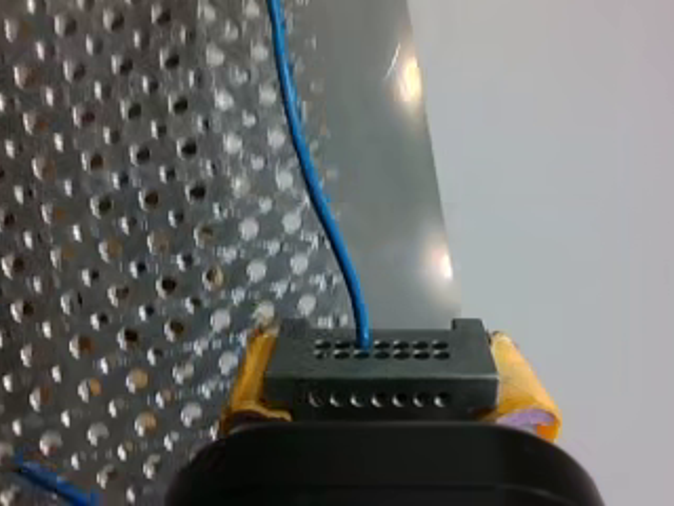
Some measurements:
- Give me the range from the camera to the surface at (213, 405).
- around 11.3 in
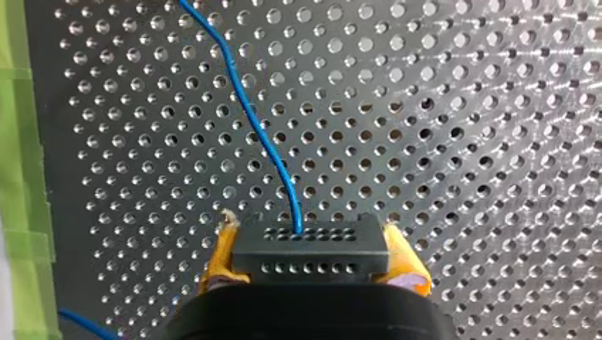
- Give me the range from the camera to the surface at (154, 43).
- around 11.6 in
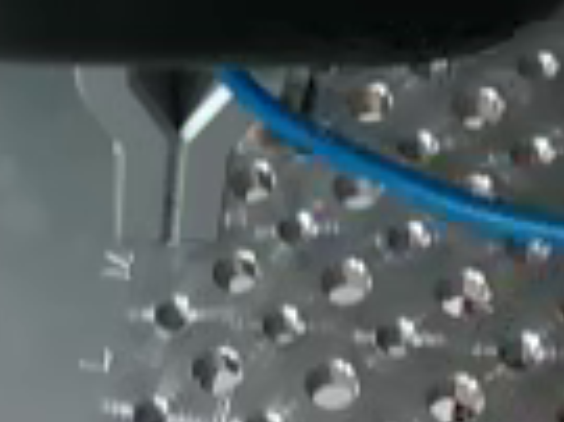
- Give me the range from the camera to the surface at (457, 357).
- around 8.8 in
